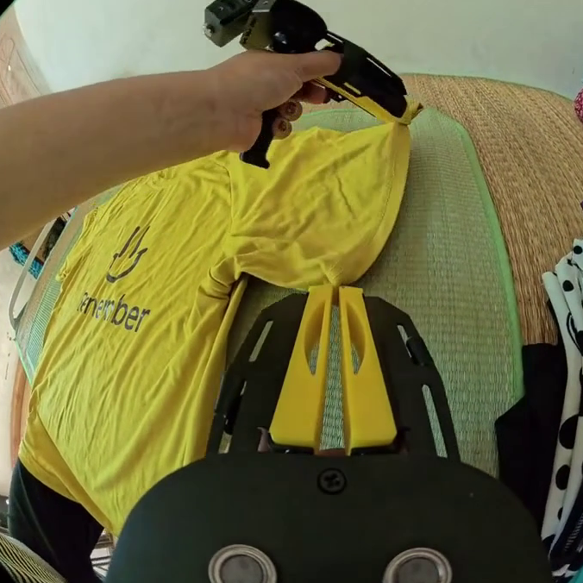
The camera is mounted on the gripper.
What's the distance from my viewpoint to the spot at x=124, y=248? Somewhere near 43.5 centimeters.
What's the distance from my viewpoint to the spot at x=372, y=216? Somewhere near 24.3 centimeters.
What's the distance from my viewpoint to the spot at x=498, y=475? Somewhere near 9.9 centimeters.
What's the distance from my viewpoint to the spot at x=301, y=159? Somewhere near 33.3 centimeters.
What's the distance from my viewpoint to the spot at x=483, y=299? Somewhere near 16.7 centimeters.
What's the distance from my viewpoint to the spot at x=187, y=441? Somewhere near 19.5 centimeters.
